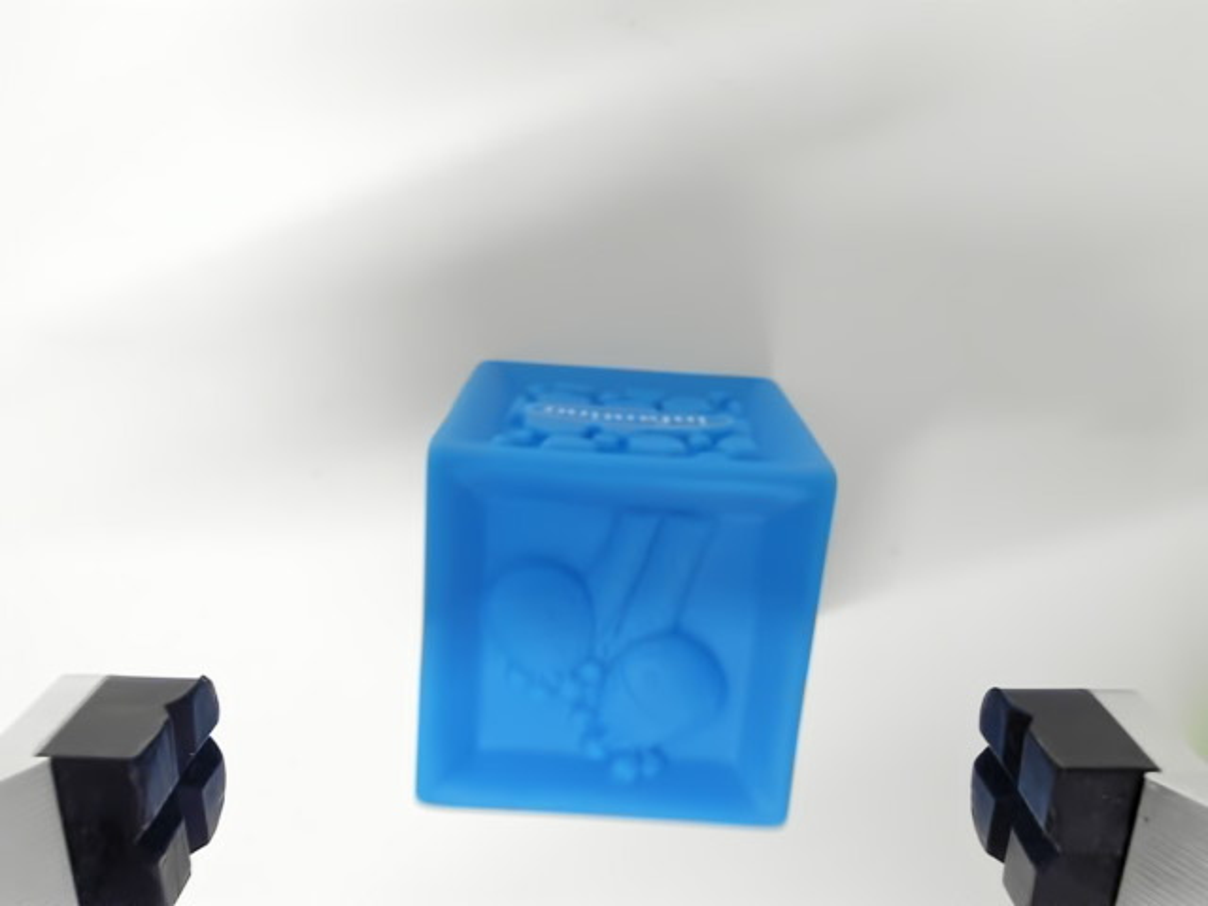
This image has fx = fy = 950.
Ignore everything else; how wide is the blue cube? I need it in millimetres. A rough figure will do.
52
